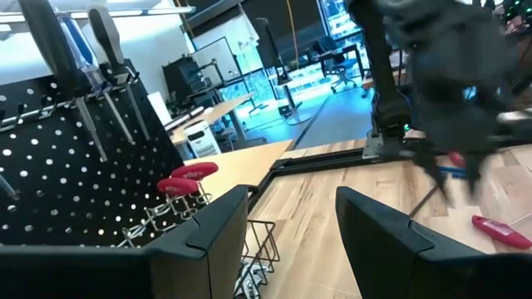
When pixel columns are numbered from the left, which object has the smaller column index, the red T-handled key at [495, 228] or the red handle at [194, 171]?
the red handle

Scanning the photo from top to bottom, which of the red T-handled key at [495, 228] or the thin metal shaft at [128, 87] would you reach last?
the red T-handled key

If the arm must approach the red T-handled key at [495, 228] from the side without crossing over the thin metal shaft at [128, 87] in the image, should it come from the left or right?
right

